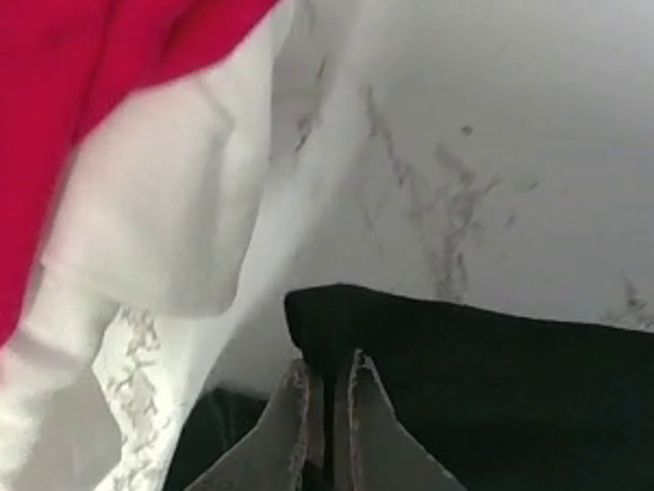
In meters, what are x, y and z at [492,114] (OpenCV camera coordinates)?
(0.048, -0.038, 0.246)

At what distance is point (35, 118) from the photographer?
0.423 feet

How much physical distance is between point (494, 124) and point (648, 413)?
4.14 inches

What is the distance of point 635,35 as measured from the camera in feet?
0.802

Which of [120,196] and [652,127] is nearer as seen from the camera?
[120,196]

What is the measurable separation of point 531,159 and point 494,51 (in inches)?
1.32

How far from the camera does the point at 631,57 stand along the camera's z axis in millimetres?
246

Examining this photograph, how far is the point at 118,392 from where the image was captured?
10.15 inches

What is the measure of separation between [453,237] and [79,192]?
141 millimetres

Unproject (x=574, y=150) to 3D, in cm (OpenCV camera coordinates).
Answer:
(7.3, -2.8, 25.2)

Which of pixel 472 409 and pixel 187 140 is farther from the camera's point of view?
pixel 472 409

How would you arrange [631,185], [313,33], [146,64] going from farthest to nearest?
[631,185] → [313,33] → [146,64]

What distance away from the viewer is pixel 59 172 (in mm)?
135

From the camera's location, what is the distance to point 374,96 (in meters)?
0.242

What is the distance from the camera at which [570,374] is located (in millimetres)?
264

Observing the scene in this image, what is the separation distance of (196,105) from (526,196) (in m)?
0.144

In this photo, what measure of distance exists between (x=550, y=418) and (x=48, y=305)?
173mm

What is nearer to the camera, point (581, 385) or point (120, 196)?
point (120, 196)

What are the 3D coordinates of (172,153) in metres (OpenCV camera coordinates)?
(-0.024, -0.015, 0.136)

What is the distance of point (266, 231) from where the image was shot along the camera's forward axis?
0.249 metres

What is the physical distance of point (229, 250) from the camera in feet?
0.512

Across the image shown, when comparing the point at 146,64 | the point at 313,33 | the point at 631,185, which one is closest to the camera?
the point at 146,64

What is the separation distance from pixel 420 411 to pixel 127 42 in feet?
0.545
